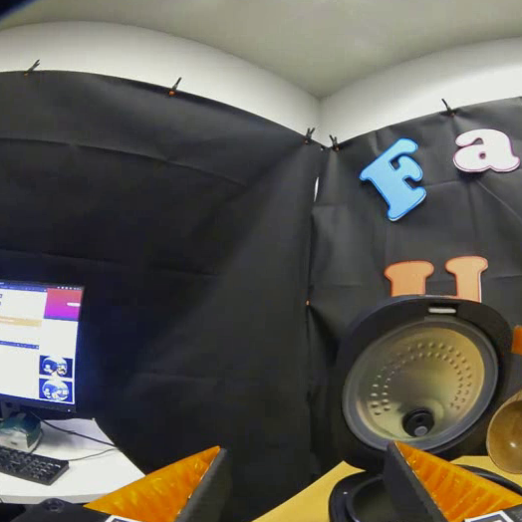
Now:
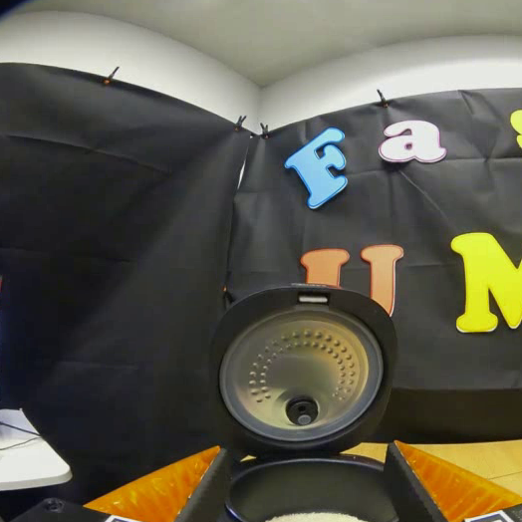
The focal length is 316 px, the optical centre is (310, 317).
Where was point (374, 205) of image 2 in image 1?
[454, 216]
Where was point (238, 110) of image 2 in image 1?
[302, 121]
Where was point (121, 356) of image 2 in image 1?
[202, 368]
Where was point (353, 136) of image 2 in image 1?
[425, 147]
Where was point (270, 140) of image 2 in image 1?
[341, 153]
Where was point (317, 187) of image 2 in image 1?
[395, 199]
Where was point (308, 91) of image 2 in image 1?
[367, 101]
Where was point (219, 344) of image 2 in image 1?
[347, 356]
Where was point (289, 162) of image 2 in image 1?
[364, 174]
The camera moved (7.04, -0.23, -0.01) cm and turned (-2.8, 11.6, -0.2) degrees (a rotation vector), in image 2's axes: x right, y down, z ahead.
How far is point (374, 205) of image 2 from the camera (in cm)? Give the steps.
Match in image 1: (454, 216)
Lens distortion: too large to triangulate
Depth by eye ≈ 91.9 cm
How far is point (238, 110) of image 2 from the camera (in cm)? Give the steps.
Match in image 1: (302, 121)
Lens distortion: too large to triangulate
Depth by eye ≈ 156.2 cm
